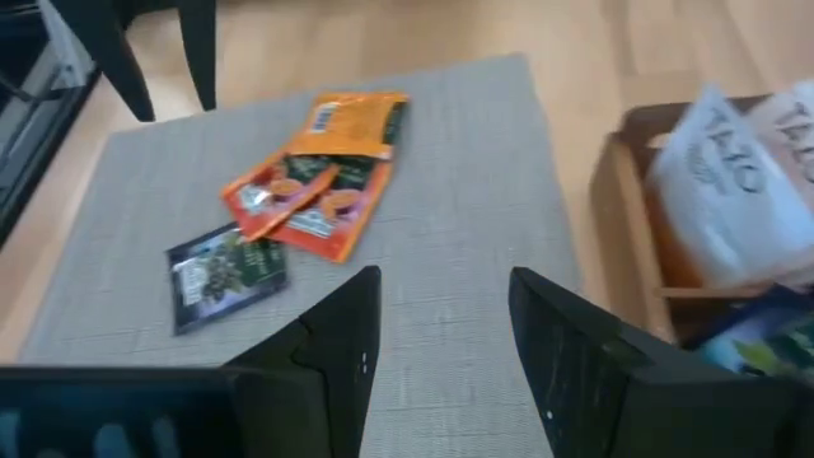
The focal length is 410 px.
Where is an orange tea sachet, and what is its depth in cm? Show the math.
Pixel: (270, 192)
Edge pixels: (234, 218), (324, 157)
Apparent span = sqrt((324 - 234)**2 + (218 - 157)**2) = 109 px
True span ~ 7.6 cm
Depth = focal length * true span / apparent span = 410 * 7.6 / 109 = 28.6 cm
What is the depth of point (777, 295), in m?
0.149
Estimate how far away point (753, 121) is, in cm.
16.5
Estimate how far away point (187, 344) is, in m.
0.250
